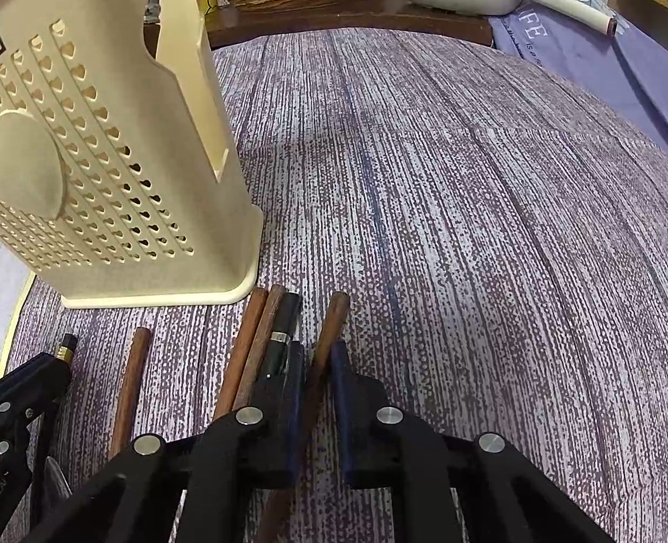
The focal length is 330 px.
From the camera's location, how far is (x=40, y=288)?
0.166 meters

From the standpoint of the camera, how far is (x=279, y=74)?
0.294m

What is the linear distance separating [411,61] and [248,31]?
0.395 m

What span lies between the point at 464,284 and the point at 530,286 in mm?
34

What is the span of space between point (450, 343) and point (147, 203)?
0.412 ft

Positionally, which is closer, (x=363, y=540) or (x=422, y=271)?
(x=363, y=540)

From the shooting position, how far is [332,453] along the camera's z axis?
4.29 inches

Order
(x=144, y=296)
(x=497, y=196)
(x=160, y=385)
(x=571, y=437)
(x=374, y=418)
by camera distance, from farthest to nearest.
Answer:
(x=497, y=196), (x=144, y=296), (x=160, y=385), (x=571, y=437), (x=374, y=418)

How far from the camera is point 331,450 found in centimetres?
11.0

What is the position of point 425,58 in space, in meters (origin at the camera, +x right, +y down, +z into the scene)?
(0.102, -0.227, 0.299)

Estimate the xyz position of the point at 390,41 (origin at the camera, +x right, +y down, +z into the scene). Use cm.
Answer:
(7.4, -28.0, 33.5)

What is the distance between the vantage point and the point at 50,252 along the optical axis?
0.384ft

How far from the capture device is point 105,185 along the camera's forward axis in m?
0.089

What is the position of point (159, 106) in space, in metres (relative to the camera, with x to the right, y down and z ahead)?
(-0.047, -0.045, 0.073)

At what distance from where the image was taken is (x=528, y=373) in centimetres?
11.7

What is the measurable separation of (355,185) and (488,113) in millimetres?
143

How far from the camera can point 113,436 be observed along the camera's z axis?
11.1 cm

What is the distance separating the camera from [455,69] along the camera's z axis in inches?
10.99

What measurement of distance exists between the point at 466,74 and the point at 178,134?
30.1 centimetres

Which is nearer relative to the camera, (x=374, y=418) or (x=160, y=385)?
(x=374, y=418)

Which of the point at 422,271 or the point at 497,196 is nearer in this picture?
the point at 422,271

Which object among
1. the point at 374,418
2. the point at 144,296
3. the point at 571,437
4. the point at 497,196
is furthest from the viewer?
the point at 497,196

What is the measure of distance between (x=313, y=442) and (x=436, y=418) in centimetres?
4.6
